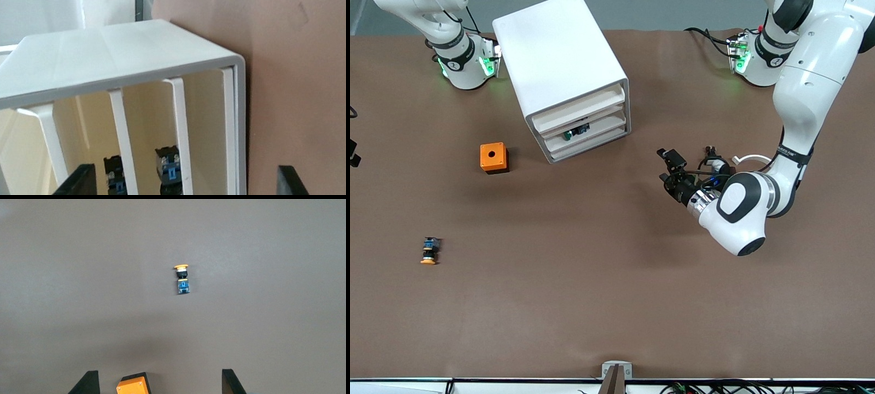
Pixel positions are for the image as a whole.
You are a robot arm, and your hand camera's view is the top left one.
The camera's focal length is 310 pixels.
Q: How far is the red button near 115,189 from my fingertips?
A: 0.249 meters
